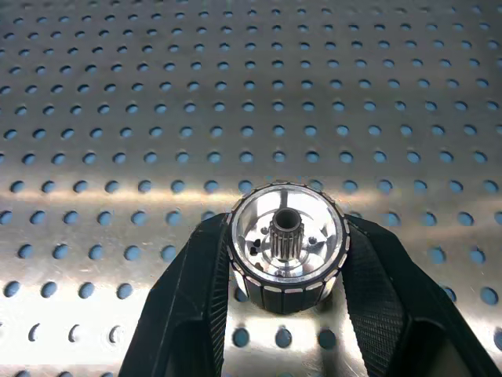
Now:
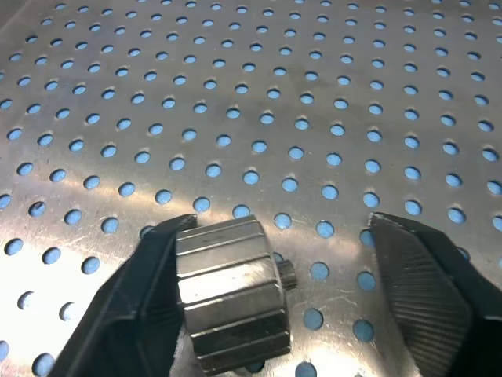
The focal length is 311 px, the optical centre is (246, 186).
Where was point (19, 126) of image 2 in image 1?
out of view
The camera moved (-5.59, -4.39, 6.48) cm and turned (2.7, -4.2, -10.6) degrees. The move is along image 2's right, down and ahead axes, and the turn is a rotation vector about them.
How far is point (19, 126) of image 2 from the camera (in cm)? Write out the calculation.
Same point in image 1: out of view, so can't triangulate
Depth ≈ 14.0 cm
